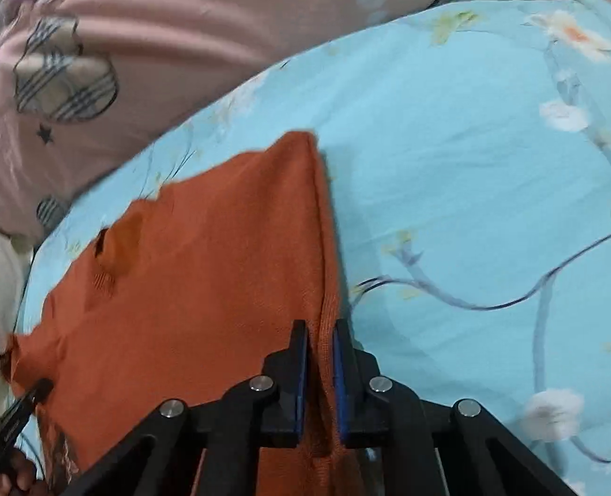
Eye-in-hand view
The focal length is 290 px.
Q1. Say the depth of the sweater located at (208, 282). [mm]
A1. 174 mm

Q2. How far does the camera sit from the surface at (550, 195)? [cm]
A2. 10.9 cm

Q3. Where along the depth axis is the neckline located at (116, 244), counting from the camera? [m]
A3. 0.261 m

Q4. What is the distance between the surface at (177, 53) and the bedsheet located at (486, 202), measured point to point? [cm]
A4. 33.6 cm

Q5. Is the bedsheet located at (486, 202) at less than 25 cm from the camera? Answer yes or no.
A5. yes

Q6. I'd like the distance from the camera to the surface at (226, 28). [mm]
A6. 242 mm

